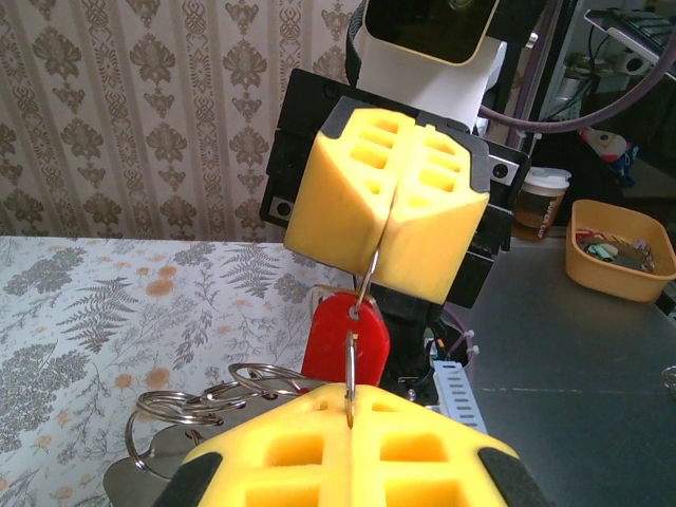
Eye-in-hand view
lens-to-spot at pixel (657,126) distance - 128.0 centimeters.
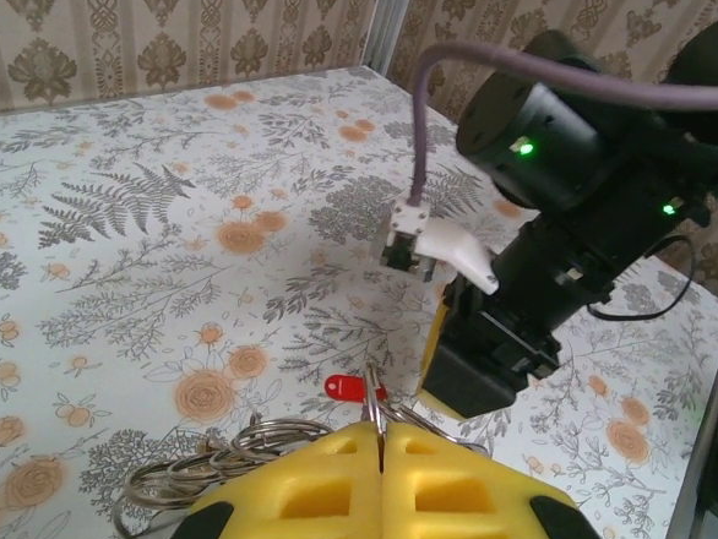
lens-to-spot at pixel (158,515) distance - 28.1 centimeters.
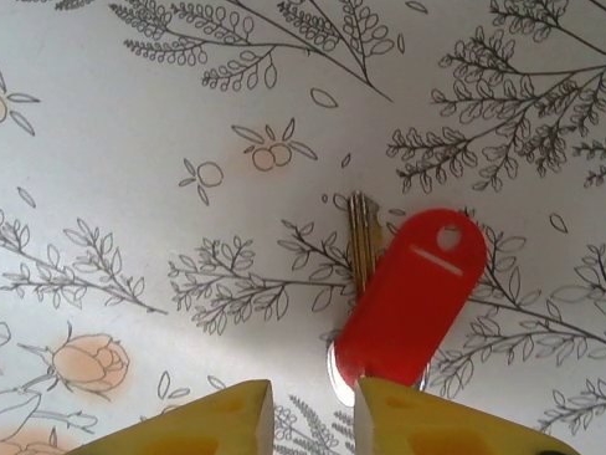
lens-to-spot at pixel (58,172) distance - 11.2 centimeters.
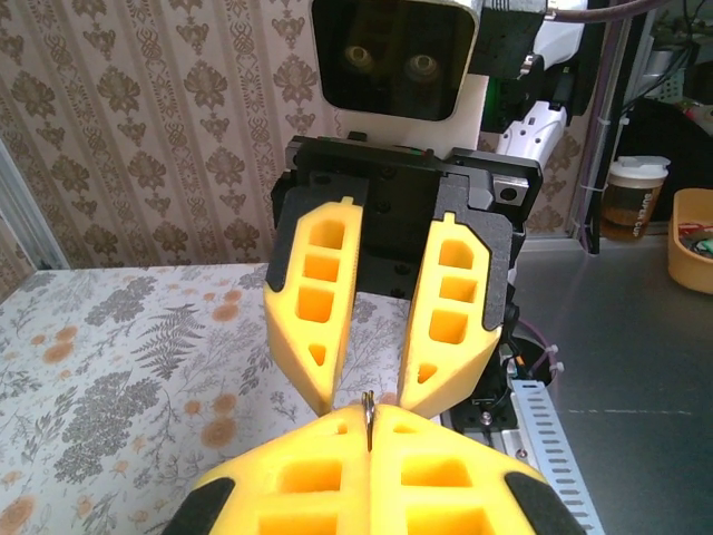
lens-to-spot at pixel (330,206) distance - 14.4 centimeters.
